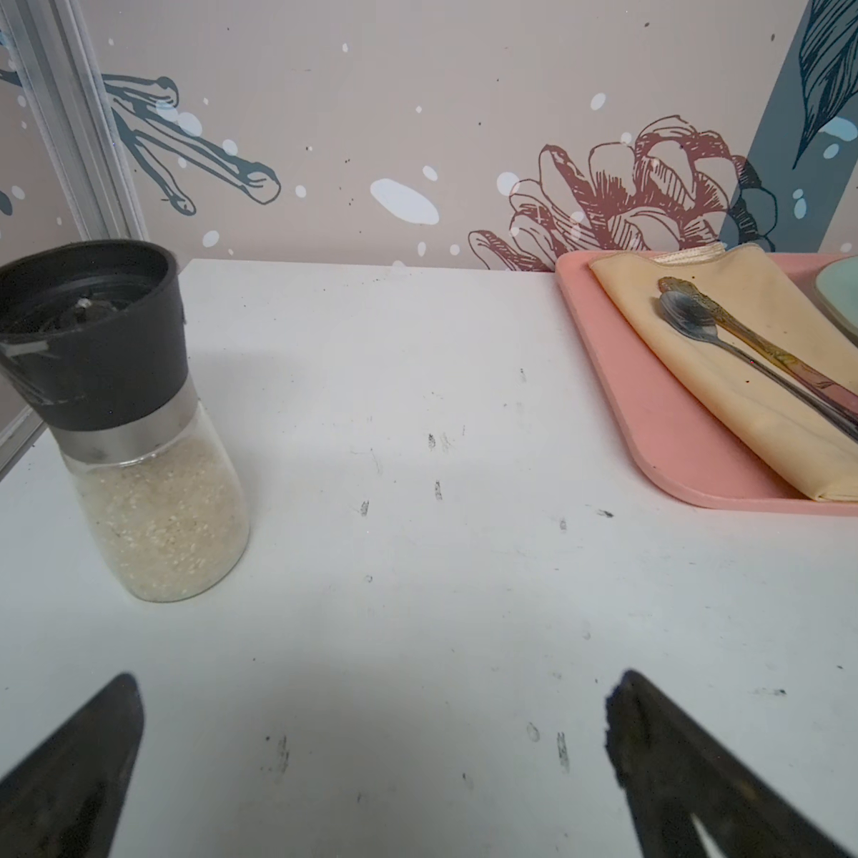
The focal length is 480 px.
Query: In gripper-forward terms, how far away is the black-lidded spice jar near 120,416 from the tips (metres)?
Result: 0.076
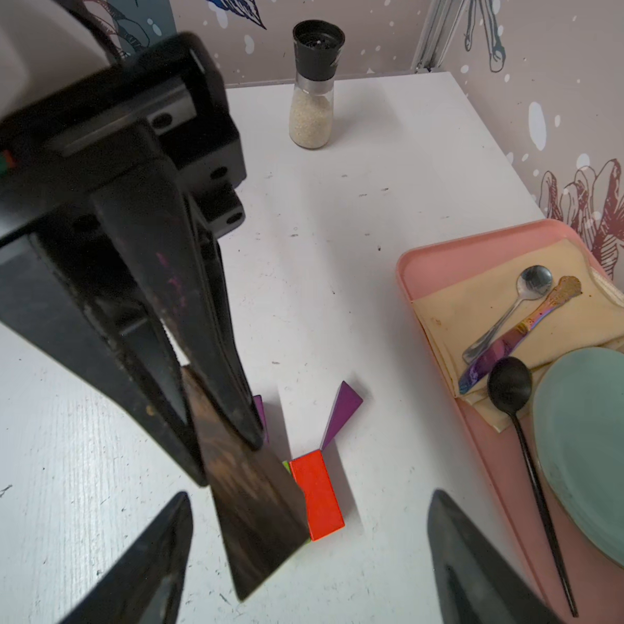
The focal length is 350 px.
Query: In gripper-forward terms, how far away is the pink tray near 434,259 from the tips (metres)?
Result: 0.361
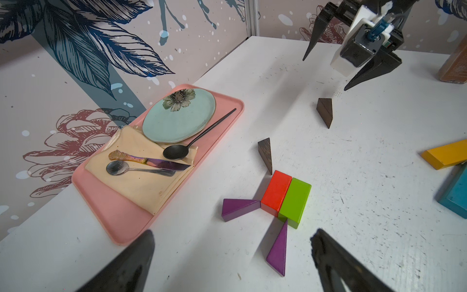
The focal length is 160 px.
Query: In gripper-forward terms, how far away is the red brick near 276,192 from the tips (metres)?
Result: 0.133
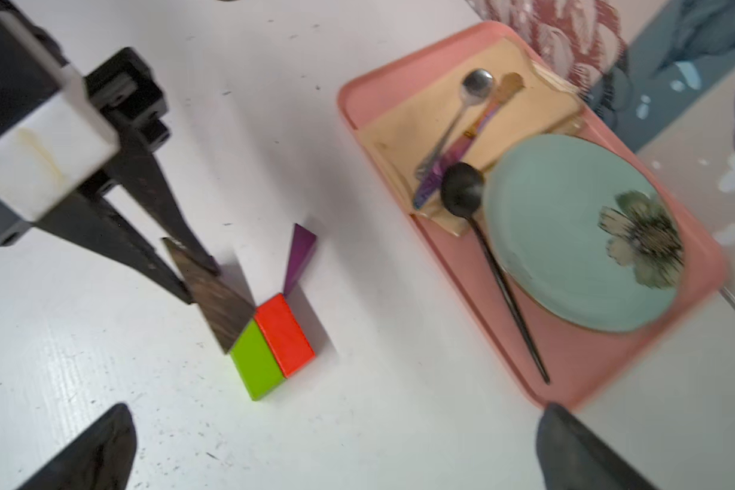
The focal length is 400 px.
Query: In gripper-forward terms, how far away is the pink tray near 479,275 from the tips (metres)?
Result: 0.263
